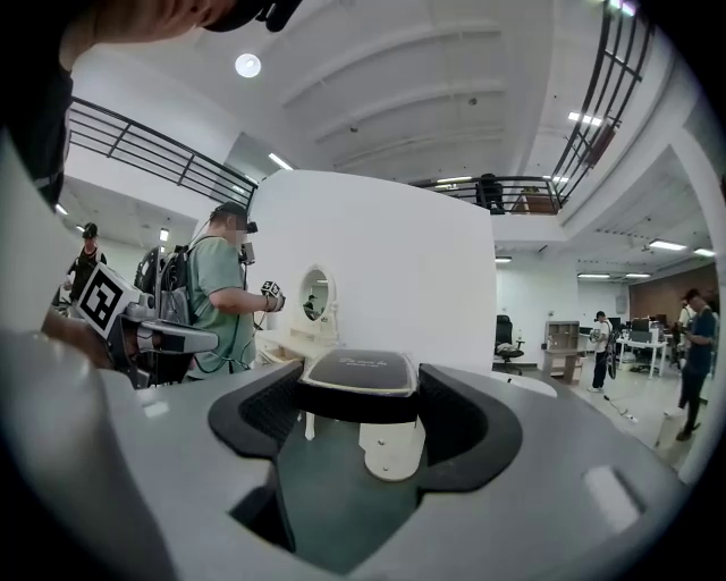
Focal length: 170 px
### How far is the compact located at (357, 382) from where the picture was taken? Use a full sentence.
Relative to the camera, the compact located at (357, 382) sits at a depth of 0.09 m.

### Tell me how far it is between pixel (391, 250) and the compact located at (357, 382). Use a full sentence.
From pixel (391, 250) to the compact located at (357, 382) it is 1.50 m.

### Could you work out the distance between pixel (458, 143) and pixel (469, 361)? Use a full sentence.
A straight line from pixel (458, 143) to pixel (469, 361) would be 5.33 m long.

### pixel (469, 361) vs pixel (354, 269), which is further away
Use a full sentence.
Given pixel (469, 361) and pixel (354, 269), the farther one from the lens is pixel (354, 269).

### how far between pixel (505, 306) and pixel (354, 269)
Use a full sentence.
Taking depth into account, pixel (505, 306) and pixel (354, 269) are 3.30 m apart.

